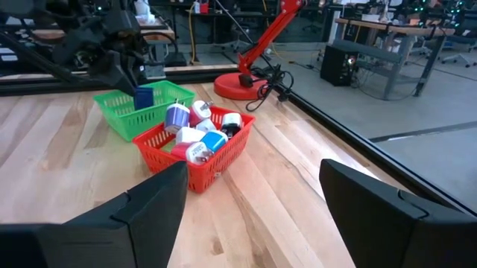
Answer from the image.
Query: If the left and right halves of the photo were swapped, would the part of the green bin near (130, 121) end up in the left half? Return JSON.
Result: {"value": "no"}
Query: If the robot grabbed at the view's centre and missed the blue block near (144, 92), which way should the next attempt move, right or left? Return JSON.
Result: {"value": "left"}
